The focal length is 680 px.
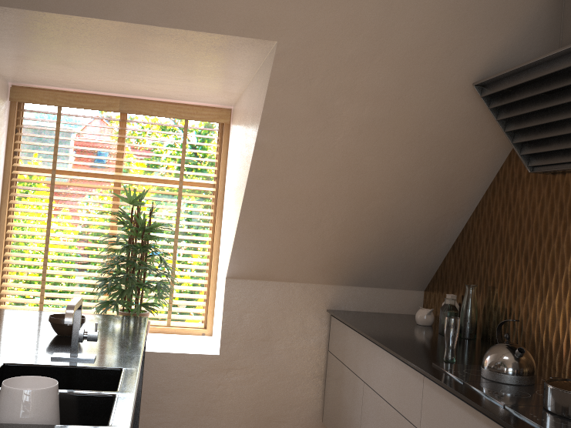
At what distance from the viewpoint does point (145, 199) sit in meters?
4.55

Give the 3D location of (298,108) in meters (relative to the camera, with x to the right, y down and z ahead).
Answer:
(0.06, -0.48, 3.08)

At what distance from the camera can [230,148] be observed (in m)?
4.57

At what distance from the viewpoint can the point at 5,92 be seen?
14.1 feet

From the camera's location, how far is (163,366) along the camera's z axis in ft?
13.3

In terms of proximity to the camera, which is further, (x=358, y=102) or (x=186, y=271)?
(x=186, y=271)

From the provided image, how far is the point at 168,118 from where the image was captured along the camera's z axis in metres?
4.70

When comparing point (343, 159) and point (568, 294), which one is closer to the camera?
point (568, 294)

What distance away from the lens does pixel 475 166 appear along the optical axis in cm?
344

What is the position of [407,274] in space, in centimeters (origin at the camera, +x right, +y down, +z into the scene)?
(74, 37, 417)

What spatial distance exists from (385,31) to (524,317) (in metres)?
1.44

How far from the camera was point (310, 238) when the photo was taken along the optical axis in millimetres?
3843

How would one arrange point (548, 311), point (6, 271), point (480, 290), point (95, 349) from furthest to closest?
point (6, 271)
point (480, 290)
point (548, 311)
point (95, 349)

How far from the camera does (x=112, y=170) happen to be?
4644mm

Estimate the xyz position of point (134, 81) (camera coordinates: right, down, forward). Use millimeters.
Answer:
(-881, -775, 3959)

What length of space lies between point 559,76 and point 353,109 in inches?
36.6

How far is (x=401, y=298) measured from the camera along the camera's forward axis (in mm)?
4305

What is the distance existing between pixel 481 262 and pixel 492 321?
320mm

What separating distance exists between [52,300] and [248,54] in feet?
7.76

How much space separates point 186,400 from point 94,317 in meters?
1.05

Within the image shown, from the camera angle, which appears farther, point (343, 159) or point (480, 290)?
point (480, 290)

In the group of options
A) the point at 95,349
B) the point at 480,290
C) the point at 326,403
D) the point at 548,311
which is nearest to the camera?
the point at 95,349

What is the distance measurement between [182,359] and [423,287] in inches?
60.9
